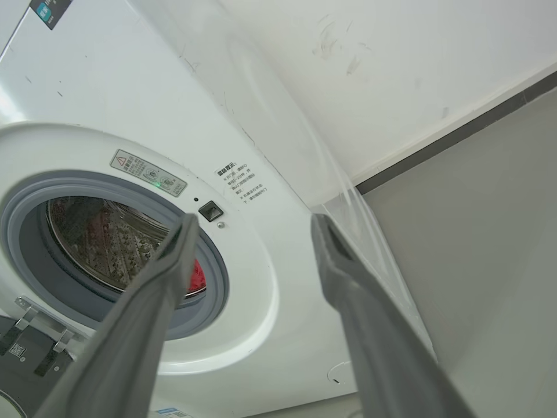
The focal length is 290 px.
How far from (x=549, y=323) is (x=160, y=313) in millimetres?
626

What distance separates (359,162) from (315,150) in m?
0.40

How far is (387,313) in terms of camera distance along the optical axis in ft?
0.23

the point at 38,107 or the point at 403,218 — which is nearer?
the point at 38,107

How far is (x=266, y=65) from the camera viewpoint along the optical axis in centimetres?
62.8

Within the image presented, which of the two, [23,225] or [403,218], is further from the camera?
[403,218]

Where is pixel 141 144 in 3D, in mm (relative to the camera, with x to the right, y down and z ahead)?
(-132, -63, 263)

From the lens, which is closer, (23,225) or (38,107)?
(38,107)

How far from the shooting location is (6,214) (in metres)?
0.34

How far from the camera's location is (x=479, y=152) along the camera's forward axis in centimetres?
80.8

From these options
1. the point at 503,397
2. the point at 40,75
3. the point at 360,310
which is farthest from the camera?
the point at 503,397

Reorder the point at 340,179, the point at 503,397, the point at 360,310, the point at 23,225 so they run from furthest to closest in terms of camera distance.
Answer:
the point at 340,179, the point at 503,397, the point at 23,225, the point at 360,310

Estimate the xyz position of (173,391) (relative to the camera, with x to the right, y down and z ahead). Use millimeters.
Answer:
(-220, 383, 573)

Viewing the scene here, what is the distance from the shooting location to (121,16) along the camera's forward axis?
0.20 m

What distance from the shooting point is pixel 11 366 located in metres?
0.41

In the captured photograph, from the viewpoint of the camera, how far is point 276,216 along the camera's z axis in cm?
31.1

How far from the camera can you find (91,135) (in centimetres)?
27.6

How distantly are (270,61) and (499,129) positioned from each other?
654 millimetres

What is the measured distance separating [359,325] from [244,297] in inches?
14.64

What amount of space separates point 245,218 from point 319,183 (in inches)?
6.16

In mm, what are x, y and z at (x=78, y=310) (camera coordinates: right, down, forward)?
(-355, 181, 466)

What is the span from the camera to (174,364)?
53.5 centimetres

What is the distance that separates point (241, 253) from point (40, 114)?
26.5cm
